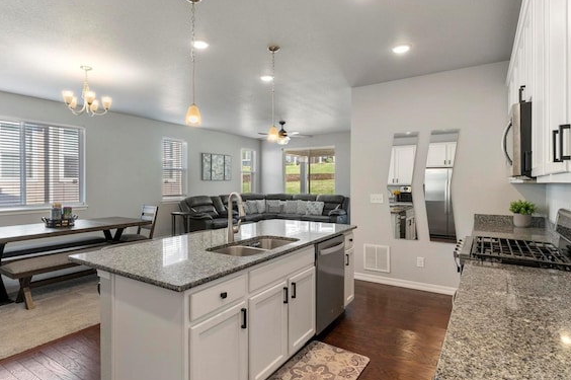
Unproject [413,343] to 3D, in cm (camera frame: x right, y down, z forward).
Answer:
(105, 126, 270)

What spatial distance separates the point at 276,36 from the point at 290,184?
7045mm

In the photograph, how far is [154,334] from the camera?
156 centimetres

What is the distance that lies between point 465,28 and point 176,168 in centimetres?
630

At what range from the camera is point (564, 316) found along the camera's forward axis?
1037 mm

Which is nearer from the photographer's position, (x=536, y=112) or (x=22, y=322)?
(x=536, y=112)

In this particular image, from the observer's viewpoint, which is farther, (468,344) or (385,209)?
(385,209)

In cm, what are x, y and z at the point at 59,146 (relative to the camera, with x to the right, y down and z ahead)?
(-386, -74, 533)

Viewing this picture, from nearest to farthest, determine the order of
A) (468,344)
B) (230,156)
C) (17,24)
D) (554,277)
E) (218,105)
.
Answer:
(468,344) < (554,277) < (17,24) < (218,105) < (230,156)

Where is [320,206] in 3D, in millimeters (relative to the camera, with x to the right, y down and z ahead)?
(871, 409, 8172)

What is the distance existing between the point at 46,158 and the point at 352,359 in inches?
218

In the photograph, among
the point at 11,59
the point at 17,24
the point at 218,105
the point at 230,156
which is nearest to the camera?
the point at 17,24

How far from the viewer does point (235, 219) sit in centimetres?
675

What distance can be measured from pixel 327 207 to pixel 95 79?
573 cm

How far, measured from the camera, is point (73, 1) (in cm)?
229

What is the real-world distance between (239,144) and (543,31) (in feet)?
26.9

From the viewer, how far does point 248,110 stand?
237 inches

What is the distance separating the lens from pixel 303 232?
2.93 m

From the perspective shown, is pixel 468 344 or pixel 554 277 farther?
pixel 554 277

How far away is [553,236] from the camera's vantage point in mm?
2367

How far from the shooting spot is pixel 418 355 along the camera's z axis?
2509mm

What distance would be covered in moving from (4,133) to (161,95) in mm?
2391

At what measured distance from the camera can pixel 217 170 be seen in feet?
27.8
